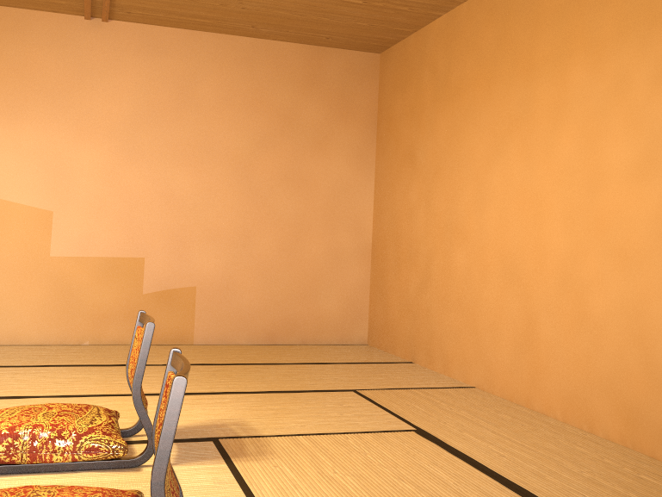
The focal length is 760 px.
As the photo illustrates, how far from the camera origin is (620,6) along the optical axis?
3616 millimetres

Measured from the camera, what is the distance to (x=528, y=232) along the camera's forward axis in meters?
4.26

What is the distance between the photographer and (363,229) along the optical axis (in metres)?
6.58

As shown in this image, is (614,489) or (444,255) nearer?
(614,489)

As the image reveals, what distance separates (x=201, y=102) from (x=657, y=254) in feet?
12.9

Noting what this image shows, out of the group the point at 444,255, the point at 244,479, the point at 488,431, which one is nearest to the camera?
the point at 244,479

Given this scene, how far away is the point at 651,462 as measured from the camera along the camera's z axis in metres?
3.17

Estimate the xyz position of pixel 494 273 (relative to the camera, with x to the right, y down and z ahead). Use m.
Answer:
(0.99, 0.15, 4.60)

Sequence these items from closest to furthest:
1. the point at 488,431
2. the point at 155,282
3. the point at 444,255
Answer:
1. the point at 488,431
2. the point at 444,255
3. the point at 155,282

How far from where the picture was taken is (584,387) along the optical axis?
12.2 feet

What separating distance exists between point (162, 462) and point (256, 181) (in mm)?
4679

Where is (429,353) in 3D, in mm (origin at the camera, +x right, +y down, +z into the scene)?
(701, 751, 5424)

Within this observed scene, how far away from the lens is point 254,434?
3377mm

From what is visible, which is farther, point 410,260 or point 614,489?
point 410,260

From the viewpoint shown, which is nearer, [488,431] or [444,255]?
[488,431]

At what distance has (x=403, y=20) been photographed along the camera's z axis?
560cm

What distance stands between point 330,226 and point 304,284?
0.54 metres

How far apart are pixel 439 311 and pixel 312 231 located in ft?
5.18

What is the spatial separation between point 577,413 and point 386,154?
314cm

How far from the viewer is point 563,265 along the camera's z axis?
3.94 m

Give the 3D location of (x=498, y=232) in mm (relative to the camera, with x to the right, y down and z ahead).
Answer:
(1006, -97, 4578)

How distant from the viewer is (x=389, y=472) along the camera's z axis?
2.89 m

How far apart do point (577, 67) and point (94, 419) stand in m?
2.86
